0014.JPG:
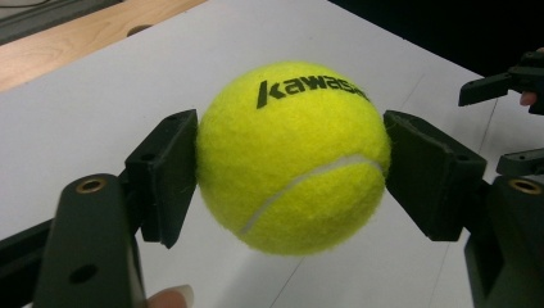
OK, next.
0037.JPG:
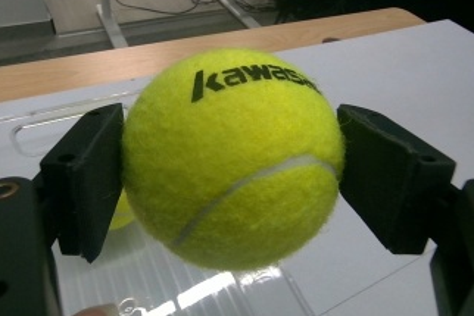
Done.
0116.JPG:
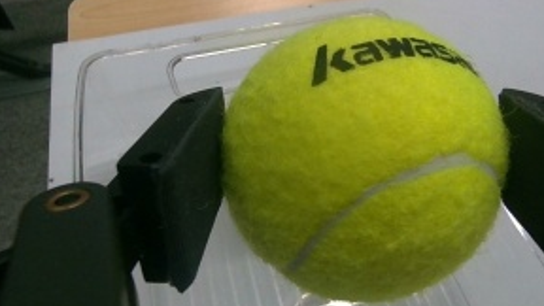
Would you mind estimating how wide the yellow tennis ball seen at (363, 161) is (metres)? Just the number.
0.056

